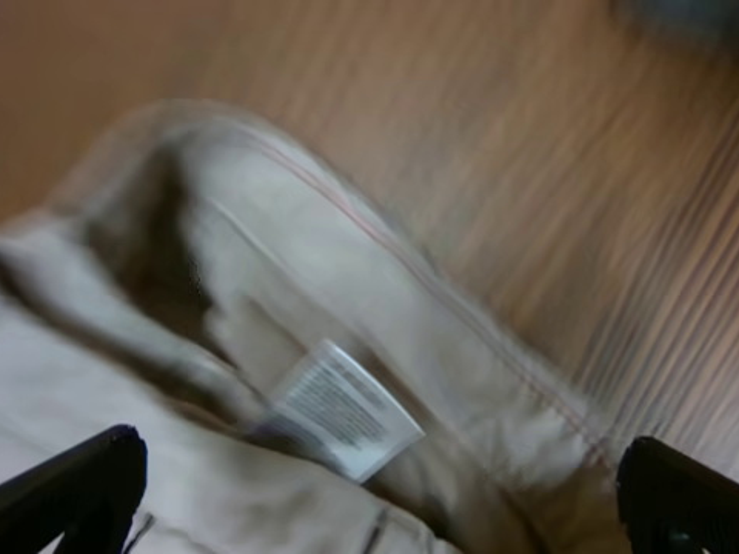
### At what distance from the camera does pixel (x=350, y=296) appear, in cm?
18.6 centimetres

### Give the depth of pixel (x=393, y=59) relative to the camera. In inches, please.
7.3 inches

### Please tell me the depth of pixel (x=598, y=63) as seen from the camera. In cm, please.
17.1 centimetres

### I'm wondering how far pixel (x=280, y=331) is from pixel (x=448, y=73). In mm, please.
114 millimetres

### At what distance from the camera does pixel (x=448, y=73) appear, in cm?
18.1 centimetres

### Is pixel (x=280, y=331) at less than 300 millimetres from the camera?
Yep

